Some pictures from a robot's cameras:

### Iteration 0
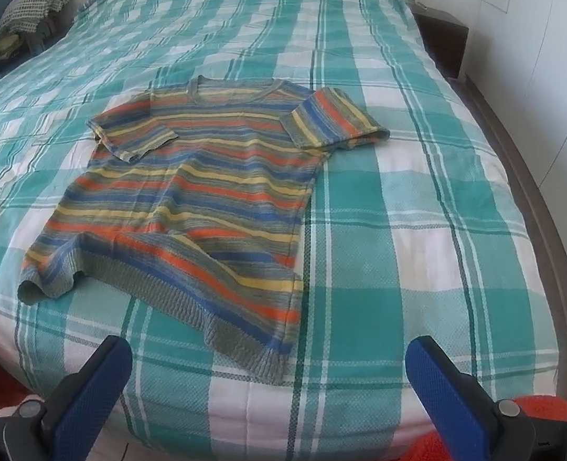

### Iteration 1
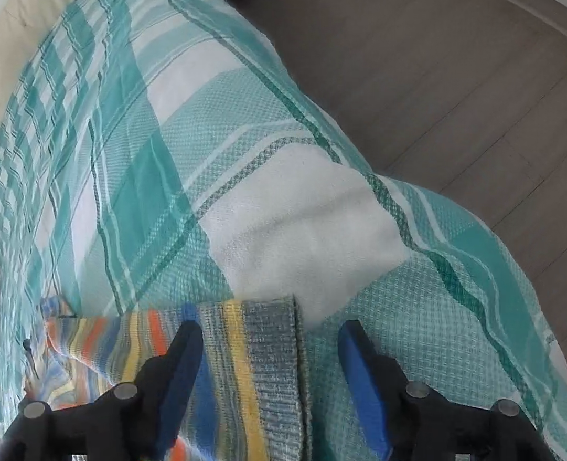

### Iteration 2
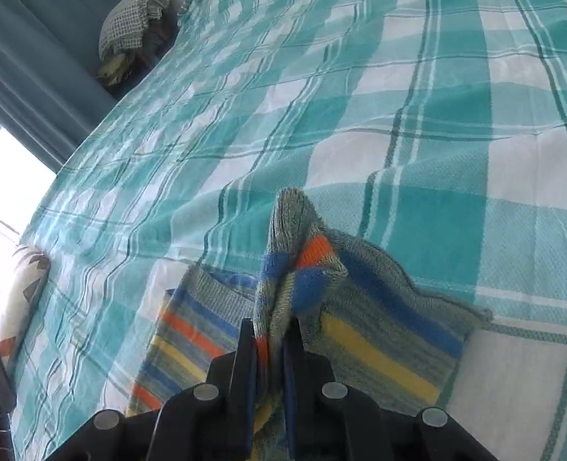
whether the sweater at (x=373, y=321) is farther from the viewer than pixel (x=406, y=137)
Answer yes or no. no
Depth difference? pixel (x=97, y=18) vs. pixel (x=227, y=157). 121.3 cm
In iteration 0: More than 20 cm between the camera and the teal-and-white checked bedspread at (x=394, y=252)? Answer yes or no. yes
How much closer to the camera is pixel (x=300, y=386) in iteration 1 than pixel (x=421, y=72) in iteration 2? 24.2 cm
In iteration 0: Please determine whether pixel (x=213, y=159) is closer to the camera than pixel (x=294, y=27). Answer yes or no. yes
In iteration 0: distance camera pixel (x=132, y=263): 31.3 cm
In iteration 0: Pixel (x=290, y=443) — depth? 25.9 cm
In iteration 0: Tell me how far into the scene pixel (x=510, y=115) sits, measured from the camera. 125.6 cm
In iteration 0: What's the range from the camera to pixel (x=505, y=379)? 24.8 cm
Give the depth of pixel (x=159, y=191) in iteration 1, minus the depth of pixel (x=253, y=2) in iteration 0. -95.2 cm
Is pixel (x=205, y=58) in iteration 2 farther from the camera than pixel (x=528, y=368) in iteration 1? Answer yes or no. yes
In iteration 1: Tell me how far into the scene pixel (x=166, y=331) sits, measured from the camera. 14.1 cm
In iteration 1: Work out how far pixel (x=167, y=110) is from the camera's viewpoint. 20.4 cm
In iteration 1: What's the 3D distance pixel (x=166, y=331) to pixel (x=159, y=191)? 8.3 cm
